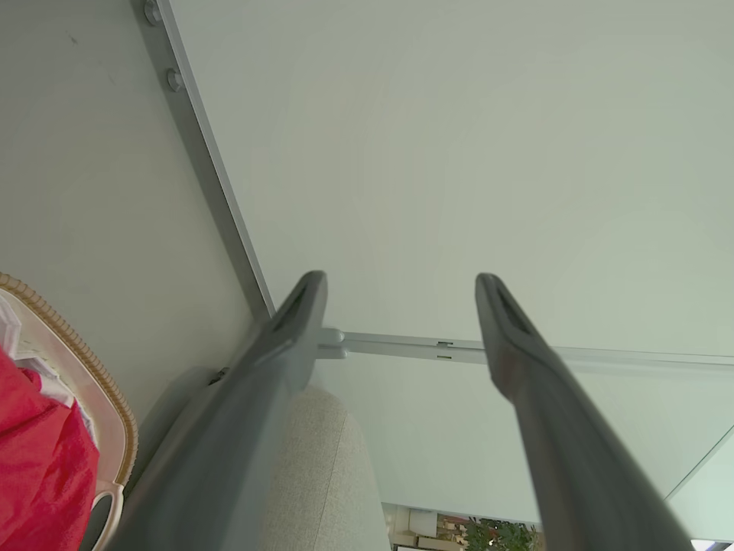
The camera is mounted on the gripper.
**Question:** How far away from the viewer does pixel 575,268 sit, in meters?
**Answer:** approx. 0.659 meters

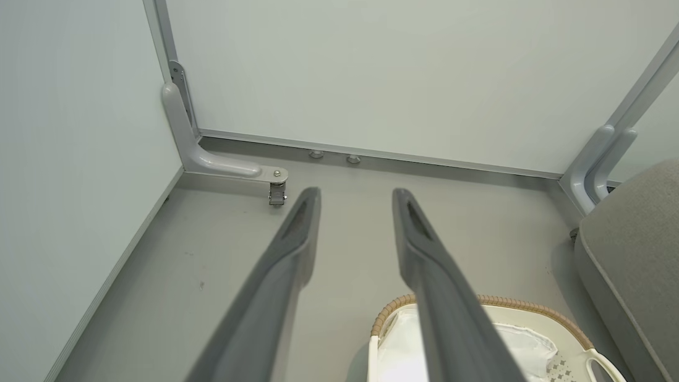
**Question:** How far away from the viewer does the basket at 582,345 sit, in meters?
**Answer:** approx. 0.374 meters

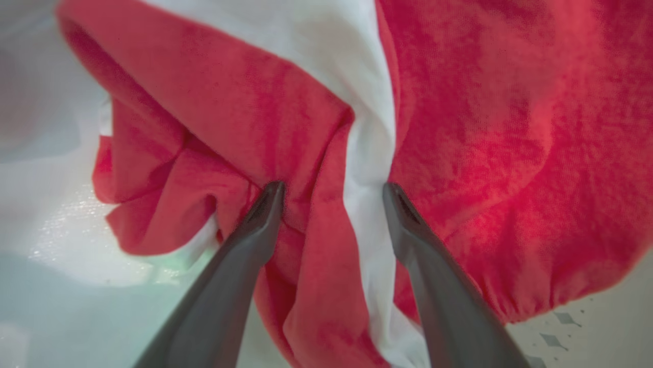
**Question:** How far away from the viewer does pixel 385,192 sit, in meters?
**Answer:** approx. 0.094 meters

